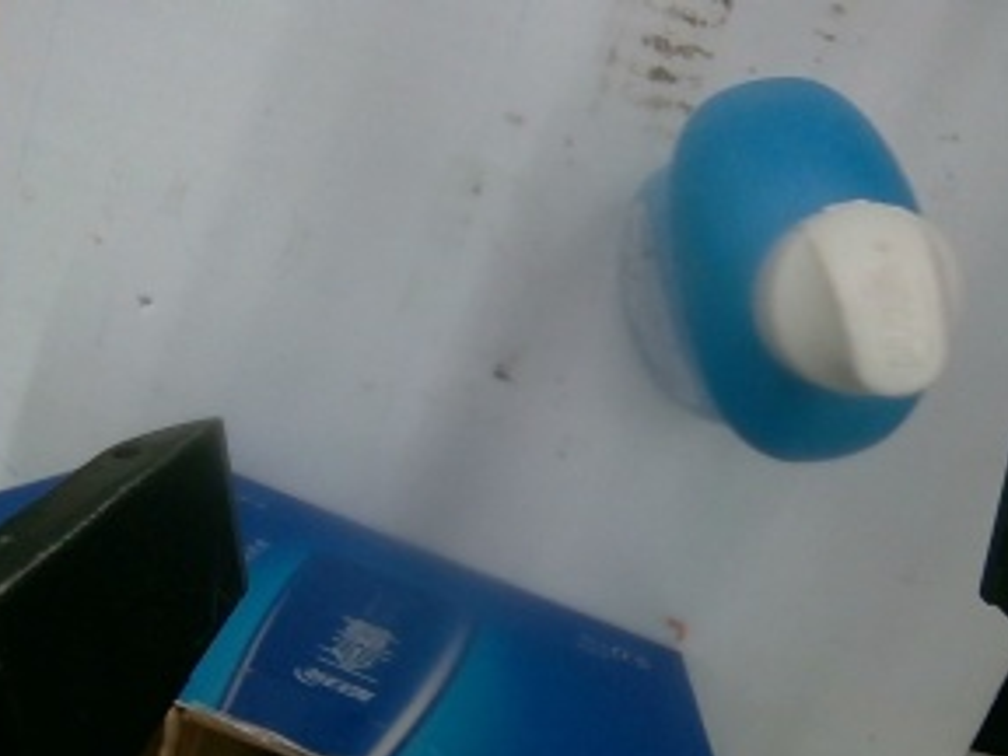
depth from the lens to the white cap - 122mm
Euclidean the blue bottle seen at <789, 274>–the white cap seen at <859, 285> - 12mm
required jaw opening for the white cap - 32mm
